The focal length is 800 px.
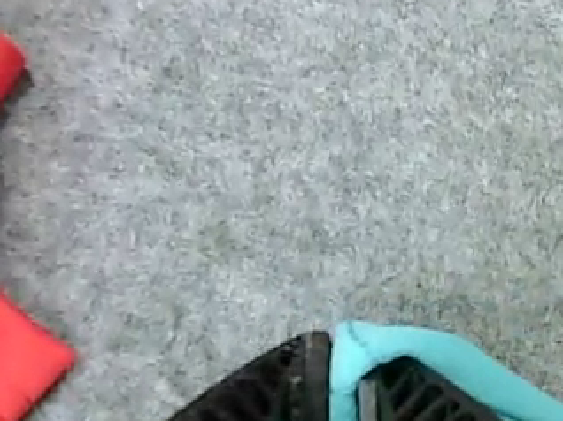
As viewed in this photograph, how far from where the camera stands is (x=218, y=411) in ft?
0.36

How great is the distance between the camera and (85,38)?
199 millimetres

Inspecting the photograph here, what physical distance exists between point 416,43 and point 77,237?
96 millimetres

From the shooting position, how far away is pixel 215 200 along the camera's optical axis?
190 millimetres

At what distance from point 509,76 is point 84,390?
0.13 metres

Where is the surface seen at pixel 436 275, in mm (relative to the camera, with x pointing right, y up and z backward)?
(37, -15, -188)

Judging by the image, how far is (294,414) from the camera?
0.396 feet

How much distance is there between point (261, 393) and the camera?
118 mm

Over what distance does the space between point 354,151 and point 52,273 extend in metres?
0.07

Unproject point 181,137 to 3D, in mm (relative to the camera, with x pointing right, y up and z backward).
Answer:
(-23, 17, -194)

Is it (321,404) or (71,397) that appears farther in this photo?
(71,397)

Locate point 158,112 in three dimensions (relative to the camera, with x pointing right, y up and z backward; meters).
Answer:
(-0.029, 0.023, -0.195)

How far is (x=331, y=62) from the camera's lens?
20.2 cm

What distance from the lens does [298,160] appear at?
19.4cm

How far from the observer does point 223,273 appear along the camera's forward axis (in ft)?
0.61

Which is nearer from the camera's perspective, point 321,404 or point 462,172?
point 321,404

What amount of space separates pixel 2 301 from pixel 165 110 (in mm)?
56

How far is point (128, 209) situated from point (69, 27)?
4.7cm

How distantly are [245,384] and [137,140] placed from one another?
8.9cm

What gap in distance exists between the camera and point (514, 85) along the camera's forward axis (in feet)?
0.67

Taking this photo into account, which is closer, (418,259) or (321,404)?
(321,404)
